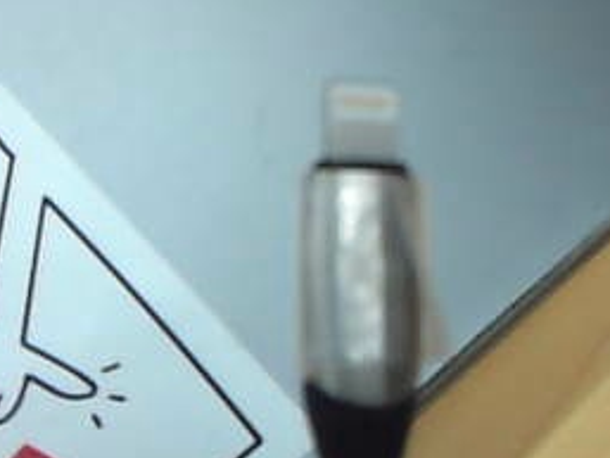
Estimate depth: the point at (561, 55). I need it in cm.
20.9cm
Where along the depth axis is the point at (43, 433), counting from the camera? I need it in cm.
17.6cm
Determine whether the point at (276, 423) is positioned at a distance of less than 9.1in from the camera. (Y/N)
Y
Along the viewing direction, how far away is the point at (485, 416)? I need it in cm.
19.3cm
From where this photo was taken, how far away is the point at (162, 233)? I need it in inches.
7.6in
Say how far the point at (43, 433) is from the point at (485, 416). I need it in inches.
2.9in
